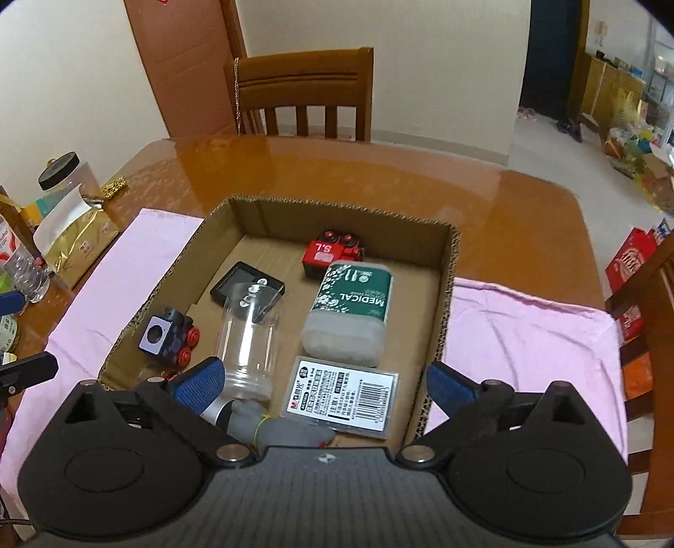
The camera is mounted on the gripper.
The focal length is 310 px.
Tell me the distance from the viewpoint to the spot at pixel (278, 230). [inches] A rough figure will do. 14
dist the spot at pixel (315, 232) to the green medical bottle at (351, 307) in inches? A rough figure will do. 5
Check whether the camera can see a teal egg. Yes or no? no
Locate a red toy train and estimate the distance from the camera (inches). (332, 251), 12 inches
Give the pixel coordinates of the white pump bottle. can't see any white pump bottle
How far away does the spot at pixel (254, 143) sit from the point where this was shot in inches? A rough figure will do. 22
